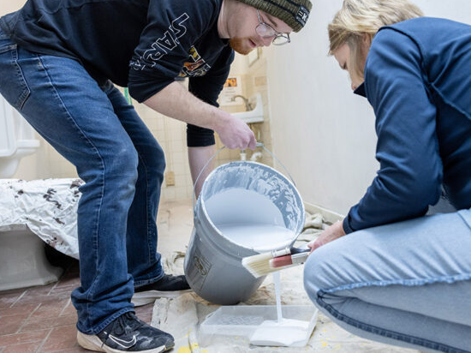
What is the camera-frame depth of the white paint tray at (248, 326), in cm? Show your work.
Edge pixels: (199, 326), (315, 326)
Physical size across the line of sight ≈ 32.8 cm
Size in pixels = 315 - 199 = 116 px
Focal length ≈ 460 px
Distance = focal length · physical size / size in pixels = 460 · 32.8 / 116 = 130.1 cm
